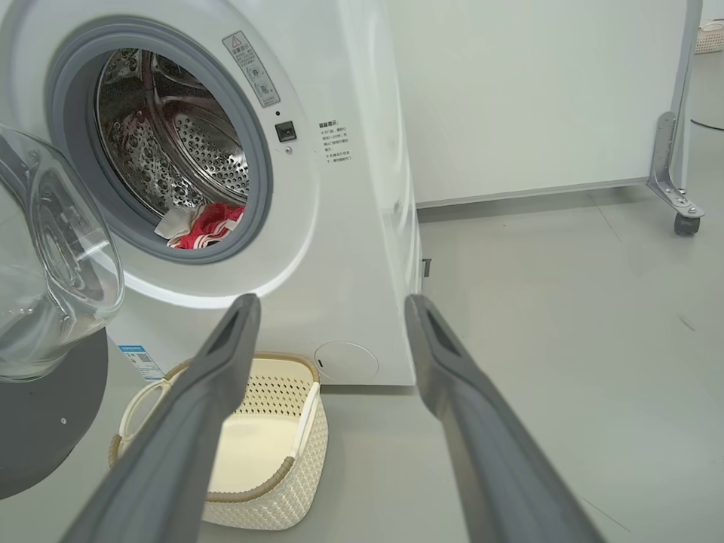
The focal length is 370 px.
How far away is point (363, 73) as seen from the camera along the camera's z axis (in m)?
0.403

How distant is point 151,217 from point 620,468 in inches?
31.02

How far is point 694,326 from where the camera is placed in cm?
70.2

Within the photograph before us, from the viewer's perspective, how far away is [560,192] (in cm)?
108.3

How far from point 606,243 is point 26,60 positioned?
3.776ft

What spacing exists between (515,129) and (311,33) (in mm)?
758

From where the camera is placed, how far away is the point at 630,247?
929 mm

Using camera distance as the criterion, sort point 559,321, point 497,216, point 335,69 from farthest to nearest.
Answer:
point 497,216 > point 559,321 > point 335,69

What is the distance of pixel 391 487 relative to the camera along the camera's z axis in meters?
0.533

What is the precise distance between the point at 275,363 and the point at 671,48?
1.024 m

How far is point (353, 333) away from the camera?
0.593 m

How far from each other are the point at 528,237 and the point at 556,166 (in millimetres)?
191

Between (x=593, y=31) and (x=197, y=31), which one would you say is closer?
(x=197, y=31)

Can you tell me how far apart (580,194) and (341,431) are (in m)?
1.010

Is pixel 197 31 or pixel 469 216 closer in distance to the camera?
pixel 197 31

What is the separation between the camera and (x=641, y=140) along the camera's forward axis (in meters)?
0.975

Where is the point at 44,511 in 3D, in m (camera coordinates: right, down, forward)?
(-0.562, 0.427, 0.560)

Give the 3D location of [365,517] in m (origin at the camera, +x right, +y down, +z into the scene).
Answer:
(0.005, 0.344, 0.502)

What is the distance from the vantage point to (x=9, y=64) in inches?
17.03

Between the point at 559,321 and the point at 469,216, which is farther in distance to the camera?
the point at 469,216

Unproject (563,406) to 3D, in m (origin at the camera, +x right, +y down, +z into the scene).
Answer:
(0.313, 0.212, 0.607)

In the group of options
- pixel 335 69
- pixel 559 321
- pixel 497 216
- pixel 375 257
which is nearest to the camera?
pixel 335 69

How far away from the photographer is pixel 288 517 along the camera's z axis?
1.595 feet
